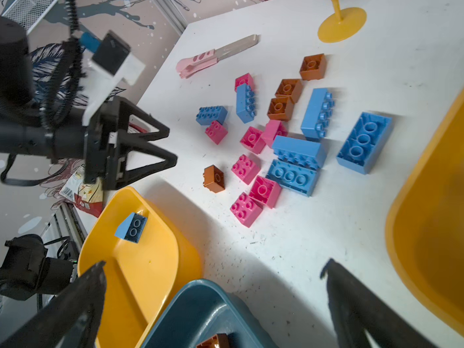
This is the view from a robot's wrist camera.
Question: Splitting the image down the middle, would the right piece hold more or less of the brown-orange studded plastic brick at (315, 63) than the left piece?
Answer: More.

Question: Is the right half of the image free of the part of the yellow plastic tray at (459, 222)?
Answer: No.

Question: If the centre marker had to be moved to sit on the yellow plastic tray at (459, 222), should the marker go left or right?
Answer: Right.

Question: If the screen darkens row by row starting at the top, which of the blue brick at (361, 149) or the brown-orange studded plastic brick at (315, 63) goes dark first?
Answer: The brown-orange studded plastic brick.

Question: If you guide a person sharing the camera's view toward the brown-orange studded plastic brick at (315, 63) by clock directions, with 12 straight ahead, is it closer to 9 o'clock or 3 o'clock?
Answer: 3 o'clock.

